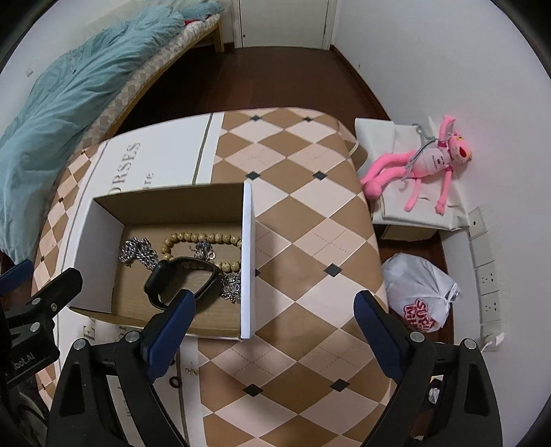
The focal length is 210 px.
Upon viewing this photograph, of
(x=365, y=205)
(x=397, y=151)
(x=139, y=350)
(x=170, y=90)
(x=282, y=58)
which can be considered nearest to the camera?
(x=139, y=350)

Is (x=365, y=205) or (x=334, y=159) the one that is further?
(x=334, y=159)

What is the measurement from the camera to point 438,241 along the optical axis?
62.3 cm

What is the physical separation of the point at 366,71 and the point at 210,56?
54.46 inches

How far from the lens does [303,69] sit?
48.40 inches

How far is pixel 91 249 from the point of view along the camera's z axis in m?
0.163

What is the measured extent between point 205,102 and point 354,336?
131.7cm

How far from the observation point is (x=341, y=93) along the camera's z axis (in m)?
1.100

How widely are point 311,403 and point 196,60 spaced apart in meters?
2.253

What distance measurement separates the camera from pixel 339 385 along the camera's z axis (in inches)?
6.37

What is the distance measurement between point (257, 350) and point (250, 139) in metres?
0.267

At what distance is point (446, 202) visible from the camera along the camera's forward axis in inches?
20.68

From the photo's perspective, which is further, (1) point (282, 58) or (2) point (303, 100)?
(1) point (282, 58)

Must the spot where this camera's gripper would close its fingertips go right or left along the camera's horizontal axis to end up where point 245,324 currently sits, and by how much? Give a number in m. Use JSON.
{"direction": "left", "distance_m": 0.019}

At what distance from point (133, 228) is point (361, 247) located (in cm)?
27.2

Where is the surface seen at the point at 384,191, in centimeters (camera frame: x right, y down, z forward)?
(31.6, -12.1, 54.1)

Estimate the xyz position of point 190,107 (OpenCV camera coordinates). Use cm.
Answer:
(-49.0, -74.8, 102.0)

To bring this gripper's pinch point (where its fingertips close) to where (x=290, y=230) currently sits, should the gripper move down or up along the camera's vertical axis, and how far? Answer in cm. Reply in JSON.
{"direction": "up", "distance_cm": 4.1}

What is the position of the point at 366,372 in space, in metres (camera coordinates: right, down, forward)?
(0.092, 0.138, 0.163)

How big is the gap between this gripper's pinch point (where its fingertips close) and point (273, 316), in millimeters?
77

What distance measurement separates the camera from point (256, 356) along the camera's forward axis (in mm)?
177

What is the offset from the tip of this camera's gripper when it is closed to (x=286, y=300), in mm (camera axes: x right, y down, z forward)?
(11, 28, 70)

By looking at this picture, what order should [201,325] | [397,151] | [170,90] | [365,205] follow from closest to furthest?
[201,325], [365,205], [397,151], [170,90]

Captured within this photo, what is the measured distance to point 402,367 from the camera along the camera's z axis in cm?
5.5

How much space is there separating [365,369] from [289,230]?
0.170m

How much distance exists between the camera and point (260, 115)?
30.6 centimetres

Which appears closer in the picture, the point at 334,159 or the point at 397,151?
the point at 334,159
